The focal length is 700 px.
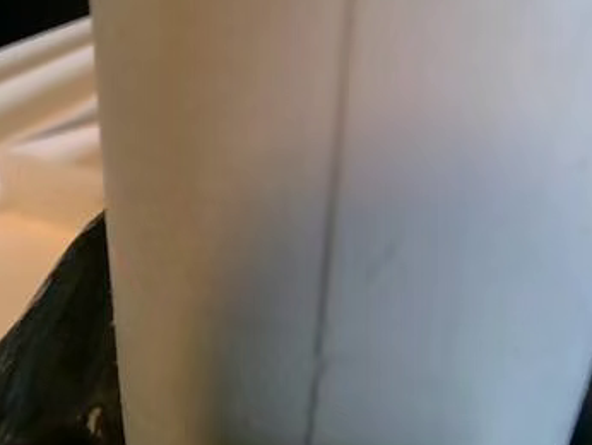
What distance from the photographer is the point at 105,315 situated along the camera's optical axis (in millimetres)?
70

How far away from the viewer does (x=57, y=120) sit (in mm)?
387

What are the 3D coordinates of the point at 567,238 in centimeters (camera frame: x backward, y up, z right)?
(-5.4, -0.1, 2.0)

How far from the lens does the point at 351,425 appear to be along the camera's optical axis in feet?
0.181

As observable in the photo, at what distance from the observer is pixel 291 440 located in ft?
0.184

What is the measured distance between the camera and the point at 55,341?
2.60 inches

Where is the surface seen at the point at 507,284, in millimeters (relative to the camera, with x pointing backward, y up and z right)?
(-53, -4, 16)

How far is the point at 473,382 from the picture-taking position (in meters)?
0.055

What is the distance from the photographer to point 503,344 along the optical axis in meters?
0.055

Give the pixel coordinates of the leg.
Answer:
[377, 120]

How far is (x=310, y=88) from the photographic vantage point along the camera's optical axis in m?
0.047

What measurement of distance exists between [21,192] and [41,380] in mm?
272

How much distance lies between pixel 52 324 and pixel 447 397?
38 mm
